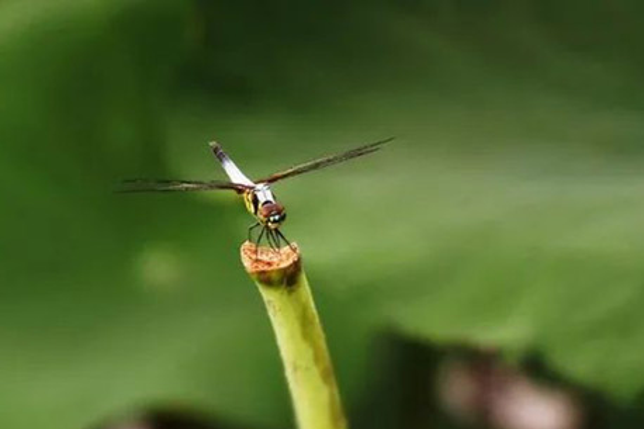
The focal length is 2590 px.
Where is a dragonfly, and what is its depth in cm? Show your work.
Location: (255, 189)
Opposite edges: (123, 191), (393, 138)
Size in the image = √((393 − 123)² + (191 − 138)²) = 275 px
Actual size ≈ 5.9 cm
Depth = focal length × actual size ÷ size in the image = 2590 × 5.9 ÷ 275 = 55.6 cm
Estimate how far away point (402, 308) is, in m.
0.830
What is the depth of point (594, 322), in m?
0.796
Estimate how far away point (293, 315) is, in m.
0.575
